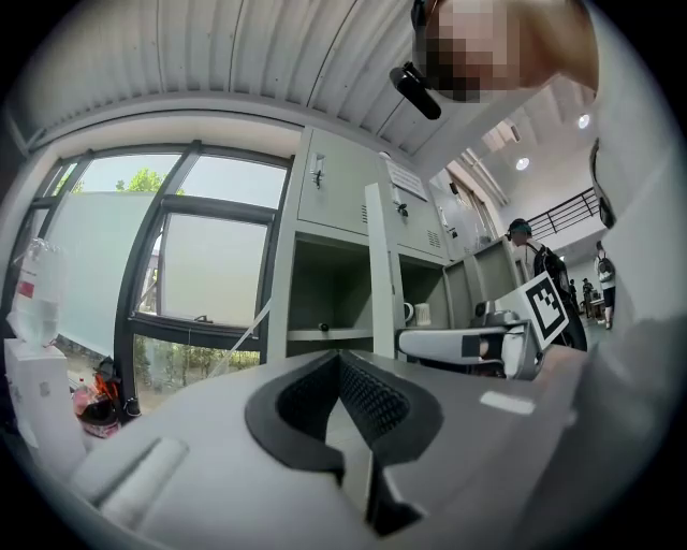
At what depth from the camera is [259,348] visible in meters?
0.83

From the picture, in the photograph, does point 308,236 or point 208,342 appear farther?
point 208,342

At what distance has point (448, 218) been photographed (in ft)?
2.23

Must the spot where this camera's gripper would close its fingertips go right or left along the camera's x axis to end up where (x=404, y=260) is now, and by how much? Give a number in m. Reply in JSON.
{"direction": "right", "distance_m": 0.191}

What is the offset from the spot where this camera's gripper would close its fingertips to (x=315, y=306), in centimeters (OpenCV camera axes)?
(-11.1, 8.9, 54.0)

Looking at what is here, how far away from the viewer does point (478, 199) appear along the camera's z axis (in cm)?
446.0

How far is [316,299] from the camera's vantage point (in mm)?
659

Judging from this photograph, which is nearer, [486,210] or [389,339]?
[389,339]

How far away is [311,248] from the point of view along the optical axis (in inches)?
16.25

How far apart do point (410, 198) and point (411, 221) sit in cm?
12.8

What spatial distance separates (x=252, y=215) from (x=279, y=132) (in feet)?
2.48

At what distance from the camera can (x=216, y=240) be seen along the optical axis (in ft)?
3.08

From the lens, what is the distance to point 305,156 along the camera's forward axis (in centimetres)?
41.7

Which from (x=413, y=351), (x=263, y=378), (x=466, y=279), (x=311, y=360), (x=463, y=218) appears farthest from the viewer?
(x=463, y=218)

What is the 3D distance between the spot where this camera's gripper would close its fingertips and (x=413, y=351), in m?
0.07

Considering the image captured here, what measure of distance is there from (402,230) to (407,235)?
2.5 cm

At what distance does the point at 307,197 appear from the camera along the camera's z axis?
377mm

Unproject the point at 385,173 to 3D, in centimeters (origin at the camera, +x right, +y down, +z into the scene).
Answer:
(17.8, -38.3, 56.2)

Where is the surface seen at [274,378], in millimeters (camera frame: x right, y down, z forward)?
(-31, 50, 64)

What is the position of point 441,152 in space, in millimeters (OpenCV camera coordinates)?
(998, -1181, 1224)

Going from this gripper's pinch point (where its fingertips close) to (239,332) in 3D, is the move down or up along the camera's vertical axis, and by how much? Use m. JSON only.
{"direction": "down", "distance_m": 0.285}

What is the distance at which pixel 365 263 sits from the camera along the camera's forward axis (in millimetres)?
514

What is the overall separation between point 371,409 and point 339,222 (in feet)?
1.25

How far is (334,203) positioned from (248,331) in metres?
0.58

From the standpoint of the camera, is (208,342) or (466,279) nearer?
(466,279)

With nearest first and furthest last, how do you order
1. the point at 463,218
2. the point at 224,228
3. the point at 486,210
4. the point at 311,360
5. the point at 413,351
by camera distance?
1. the point at 311,360
2. the point at 413,351
3. the point at 463,218
4. the point at 224,228
5. the point at 486,210

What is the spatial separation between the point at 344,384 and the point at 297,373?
0.04m
